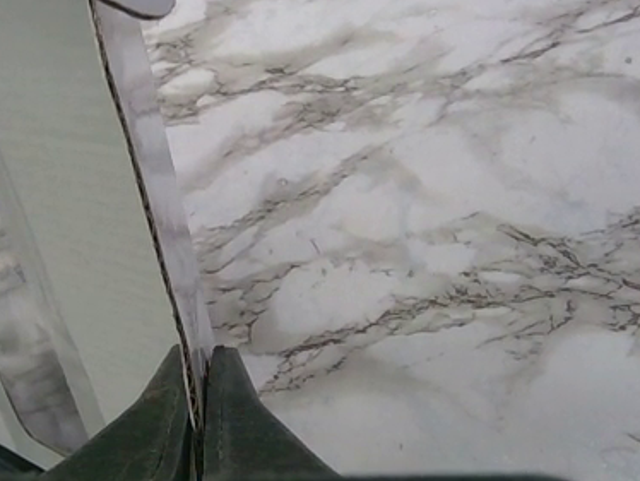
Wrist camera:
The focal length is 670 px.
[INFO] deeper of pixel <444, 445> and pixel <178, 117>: pixel <178, 117>
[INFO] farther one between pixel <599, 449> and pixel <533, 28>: pixel <533, 28>
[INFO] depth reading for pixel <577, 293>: 31.6 cm
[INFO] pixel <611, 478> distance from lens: 27.4 cm
